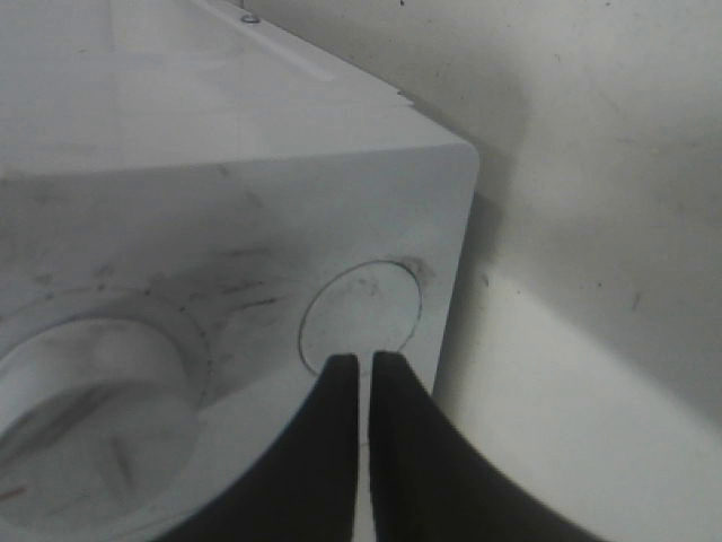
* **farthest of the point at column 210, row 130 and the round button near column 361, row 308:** The round button near column 361, row 308.
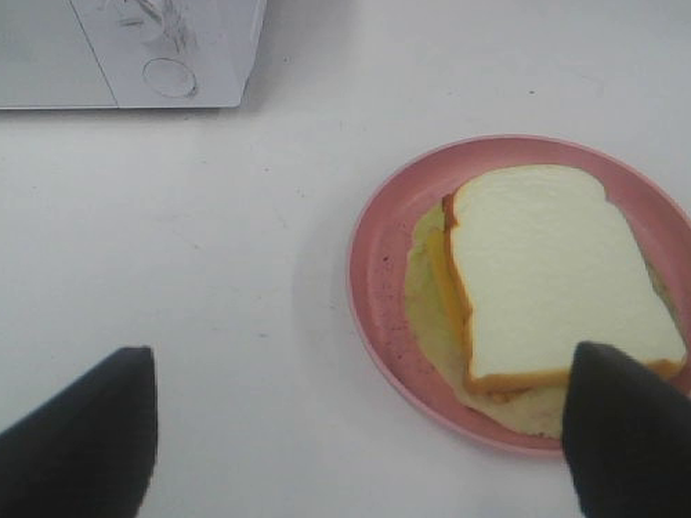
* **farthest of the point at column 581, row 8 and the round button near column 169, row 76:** The point at column 581, row 8.
